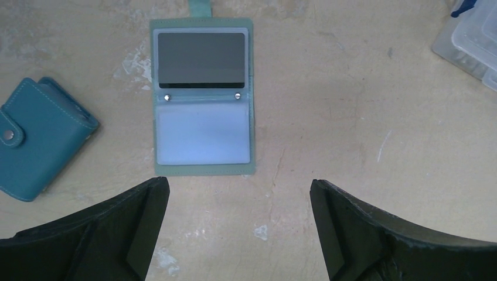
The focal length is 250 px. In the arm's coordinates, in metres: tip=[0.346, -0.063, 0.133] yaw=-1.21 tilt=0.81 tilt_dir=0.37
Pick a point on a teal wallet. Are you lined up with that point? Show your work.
Teal wallet: pixel (201, 46)
Spot straight below the gripper: (244, 162)
Gap right in the image ~ -0.044 m
Gap up in the image ~ 0.115 m
Image right, in the arm's axes = (cos(yaw), sin(yaw)) = (cos(-1.21), sin(-1.21)) = (0.353, -0.936)
Image up, in the arm's axes = (-sin(yaw), cos(yaw)) = (0.936, 0.353)
Move = gap right * image right + gap up * image up = -0.044 * (0.353, -0.936) + 0.115 * (0.936, 0.353) = (0.092, 0.082) m
Target = tip + move = (0.346, -0.063) + (0.092, 0.082) = (0.438, 0.019) m
Length of the move = sqrt(0.092**2 + 0.082**2) = 0.123 m
Lined up (within 0.02 m)? 0.123 >= 0.02, so no
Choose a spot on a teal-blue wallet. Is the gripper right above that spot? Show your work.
Teal-blue wallet: pixel (47, 123)
Spot straight below the gripper: (244, 162)
Gap right in the image ~ -0.190 m
Gap up in the image ~ 0.037 m
Image right, in the arm's axes = (cos(yaw), sin(yaw)) = (cos(-1.21), sin(-1.21)) = (0.353, -0.936)
Image up, in the arm's axes = (-sin(yaw), cos(yaw)) = (0.936, 0.353)
Move = gap right * image right + gap up * image up = -0.190 * (0.353, -0.936) + 0.037 * (0.936, 0.353) = (-0.032, 0.191) m
Target = tip + move = (0.346, -0.063) + (-0.032, 0.191) = (0.314, 0.128) m
Length of the move = sqrt((-0.032)**2 + 0.191**2) = 0.194 m
Lined up (within 0.02 m)? 0.194 >= 0.02, so no
